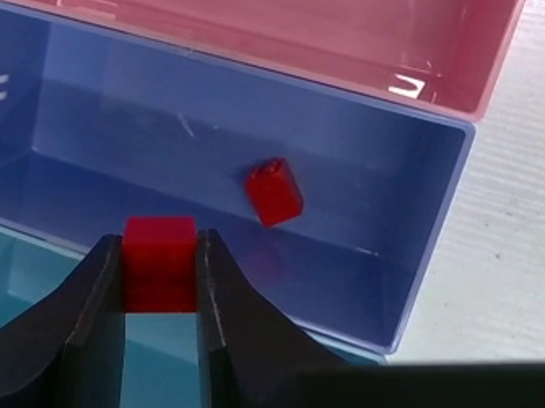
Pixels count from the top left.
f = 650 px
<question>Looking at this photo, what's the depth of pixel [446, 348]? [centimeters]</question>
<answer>Pixel [446, 348] sits about 27.9cm away.</answer>
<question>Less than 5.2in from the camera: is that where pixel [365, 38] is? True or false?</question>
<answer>False</answer>
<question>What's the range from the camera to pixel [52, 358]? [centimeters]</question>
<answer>Somewhere near 7.5cm.</answer>
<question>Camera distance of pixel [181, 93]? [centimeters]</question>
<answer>That's 25.7cm.</answer>
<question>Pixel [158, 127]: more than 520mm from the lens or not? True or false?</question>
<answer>False</answer>
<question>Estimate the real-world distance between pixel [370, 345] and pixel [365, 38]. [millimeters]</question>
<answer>About 112mm, straight-line.</answer>
